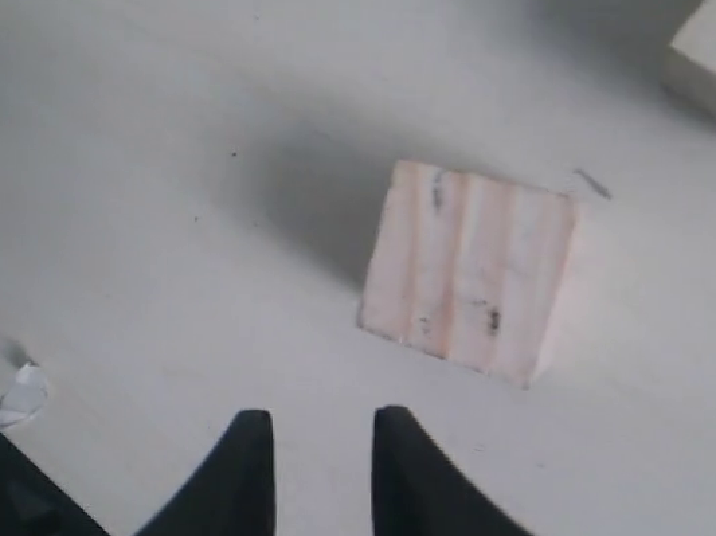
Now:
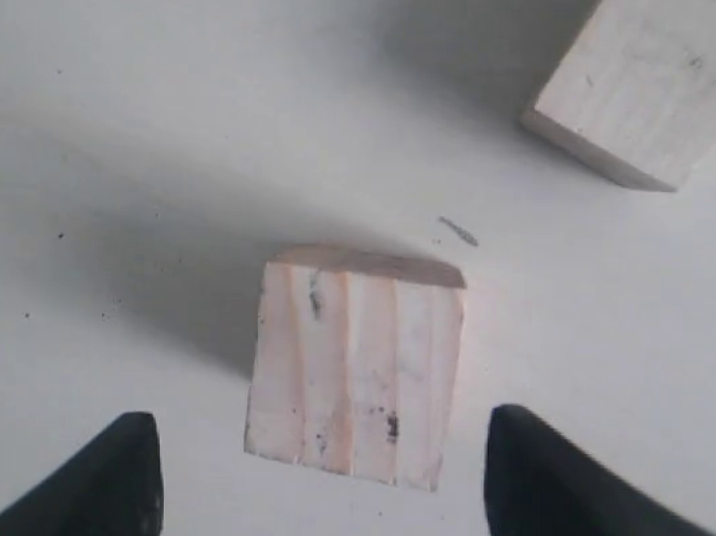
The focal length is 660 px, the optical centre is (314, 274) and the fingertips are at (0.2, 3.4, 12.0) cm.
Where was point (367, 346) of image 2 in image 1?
[479, 243]
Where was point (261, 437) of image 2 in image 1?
[372, 316]
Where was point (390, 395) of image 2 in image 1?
[495, 291]
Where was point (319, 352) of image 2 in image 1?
[434, 244]
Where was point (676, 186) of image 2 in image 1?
out of view
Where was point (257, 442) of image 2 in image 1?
[368, 320]
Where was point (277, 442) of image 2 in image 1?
[386, 321]
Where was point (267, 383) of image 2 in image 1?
[384, 267]
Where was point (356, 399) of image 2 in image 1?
[462, 291]
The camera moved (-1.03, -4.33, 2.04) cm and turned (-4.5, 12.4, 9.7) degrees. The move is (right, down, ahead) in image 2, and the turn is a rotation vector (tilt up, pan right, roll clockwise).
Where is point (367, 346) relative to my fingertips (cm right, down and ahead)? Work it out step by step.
Same point in image 1: (479, 243)
Lens distortion: small
Corrected for the turn = (479, 243) rotated by (4.5, -12.4, -9.7) degrees = (322, 177)
Disparity in y = 177 - 346 = -169 px
Pixels from centre = 177 - 274 = -97 px
Depth = (focal length · move down - pixels from centre · move ahead) / disparity = (660 · (-4.33) - (-97) · 2.04) / (-169) = (-2857.8 - (-197.88)) / (-169) = -2659.92 / (-169) = 15.7 cm
Right of the camera = (x - centre x) · depth / focal length = (367 - 314) · 15.7 / 660 = 1.3 cm
Down from the camera = (y - centre y) · depth / focal length = (346 - 274) · 15.7 / 660 = 1.7 cm
From the fingertips = (right, down, depth) - fingertips = (1.3, 1.7, 15.7) - (0.2, 3.4, 12.0) = (1.1, -1.7, 3.7) cm
Between the fingers? no
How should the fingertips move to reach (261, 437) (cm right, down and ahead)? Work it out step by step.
Same point in image 1: (372, 316)
Lens distortion: small
Corrected for the turn = (372, 316) rotated by (4.5, -12.4, -9.7) degrees = (231, 266)
Disparity in y = 266 - 437 = -171 px
Pixels from centre = 266 - 274 = -8 px
Depth = (focal length · move down - pixels from centre · move ahead) / disparity = (660 · (-4.33) - (-8) · 2.04) / (-171) = (-2857.8 - (-16.32)) / (-171) = -2841.48 / (-171) = 16.6 cm
Right of the camera = (x - centre x) · depth / focal length = (261 - 314) · 16.6 / 660 = -1.3 cm
Down from the camera = (y - centre y) · depth / focal length = (437 - 274) · 16.6 / 660 = 4.1 cm
From the fingertips = (right, down, depth) - fingertips = (-1.3, 4.1, 16.6) - (0.2, 3.4, 12.0) = (-1.5, 0.7, 4.6) cm
Between the fingers? no
